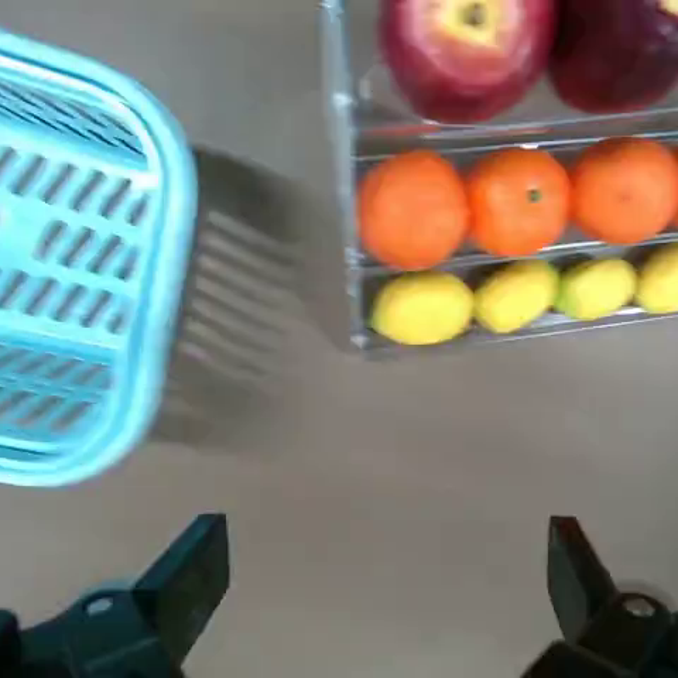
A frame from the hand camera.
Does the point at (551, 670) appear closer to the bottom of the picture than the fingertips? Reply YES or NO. YES.
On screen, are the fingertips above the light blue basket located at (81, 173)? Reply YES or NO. NO.
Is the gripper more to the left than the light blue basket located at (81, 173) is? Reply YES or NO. NO
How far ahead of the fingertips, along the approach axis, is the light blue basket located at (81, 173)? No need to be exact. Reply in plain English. 30 centimetres or so.
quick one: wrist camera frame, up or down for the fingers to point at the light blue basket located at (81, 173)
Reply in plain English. Up, as the camera sees it.
